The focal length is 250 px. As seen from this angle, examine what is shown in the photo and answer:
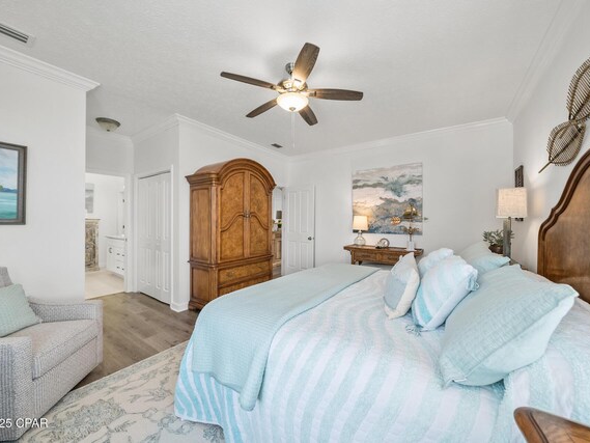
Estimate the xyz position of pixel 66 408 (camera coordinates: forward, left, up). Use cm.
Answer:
(175, 153, -126)

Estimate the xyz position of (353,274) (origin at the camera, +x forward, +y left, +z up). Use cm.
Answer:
(242, -58, -52)

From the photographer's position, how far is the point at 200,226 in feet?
11.3

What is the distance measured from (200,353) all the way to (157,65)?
241 centimetres

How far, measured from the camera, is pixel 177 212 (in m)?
3.53

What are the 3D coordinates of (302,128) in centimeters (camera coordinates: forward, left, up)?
(370, -12, 138)

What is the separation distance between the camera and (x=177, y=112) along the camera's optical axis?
3.29m

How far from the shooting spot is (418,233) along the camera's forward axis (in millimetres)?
3870

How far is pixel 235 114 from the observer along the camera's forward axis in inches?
130

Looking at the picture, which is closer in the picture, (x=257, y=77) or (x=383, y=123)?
(x=257, y=77)

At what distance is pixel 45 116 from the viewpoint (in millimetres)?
2375

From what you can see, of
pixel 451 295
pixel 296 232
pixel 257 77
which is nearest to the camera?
pixel 451 295

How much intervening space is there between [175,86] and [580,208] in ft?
11.1

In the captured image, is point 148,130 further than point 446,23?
Yes

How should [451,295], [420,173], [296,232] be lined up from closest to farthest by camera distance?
[451,295] → [420,173] → [296,232]

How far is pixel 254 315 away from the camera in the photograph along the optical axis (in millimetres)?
1423

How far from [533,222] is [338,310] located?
204 centimetres

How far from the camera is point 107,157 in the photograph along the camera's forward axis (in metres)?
4.03

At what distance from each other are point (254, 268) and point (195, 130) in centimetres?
218

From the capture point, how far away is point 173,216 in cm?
358

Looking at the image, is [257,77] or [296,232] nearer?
[257,77]

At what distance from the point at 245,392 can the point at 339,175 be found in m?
4.02

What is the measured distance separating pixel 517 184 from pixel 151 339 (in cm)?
436
